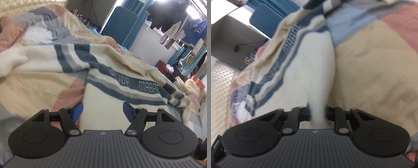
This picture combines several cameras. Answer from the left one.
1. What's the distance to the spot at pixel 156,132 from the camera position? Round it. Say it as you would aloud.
Six centimetres
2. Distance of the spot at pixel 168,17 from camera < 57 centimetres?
Nope
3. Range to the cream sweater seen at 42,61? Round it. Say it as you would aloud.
Thirty-one centimetres
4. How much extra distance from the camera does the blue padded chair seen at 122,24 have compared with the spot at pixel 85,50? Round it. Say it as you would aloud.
Seventy-nine centimetres
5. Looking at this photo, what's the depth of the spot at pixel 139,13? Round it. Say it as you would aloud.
One hundred sixty-eight centimetres
